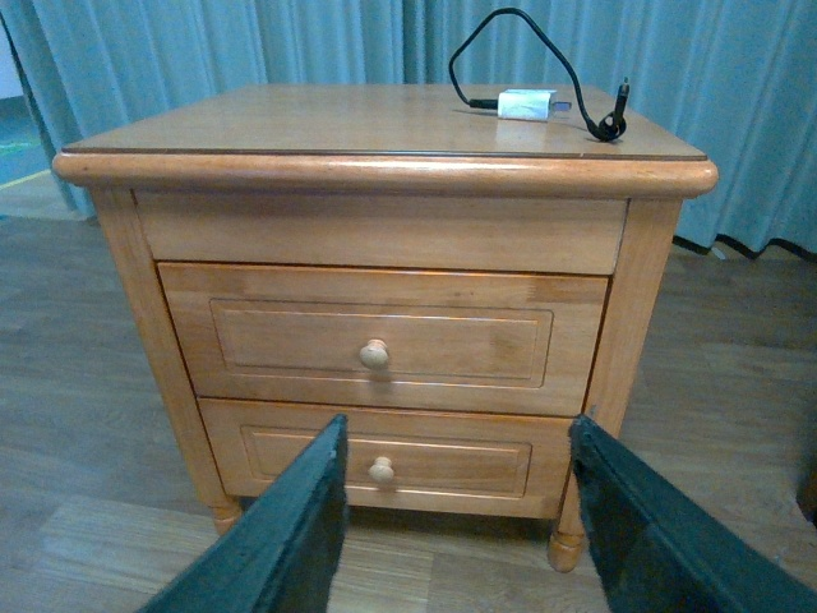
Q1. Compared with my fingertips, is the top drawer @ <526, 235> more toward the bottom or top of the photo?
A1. top

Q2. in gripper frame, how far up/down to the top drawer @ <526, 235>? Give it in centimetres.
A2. down: 6.8 cm

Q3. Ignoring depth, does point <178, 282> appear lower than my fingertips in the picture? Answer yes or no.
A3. no

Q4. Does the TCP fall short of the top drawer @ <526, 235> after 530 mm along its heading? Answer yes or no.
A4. no

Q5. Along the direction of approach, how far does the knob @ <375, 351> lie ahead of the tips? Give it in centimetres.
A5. approx. 27.4 cm

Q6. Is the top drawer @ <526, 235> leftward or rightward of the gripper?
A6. right

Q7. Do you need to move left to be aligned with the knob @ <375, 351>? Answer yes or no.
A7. yes

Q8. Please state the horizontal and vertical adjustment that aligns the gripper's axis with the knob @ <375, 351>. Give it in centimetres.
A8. left: 3.7 cm, down: 17.0 cm

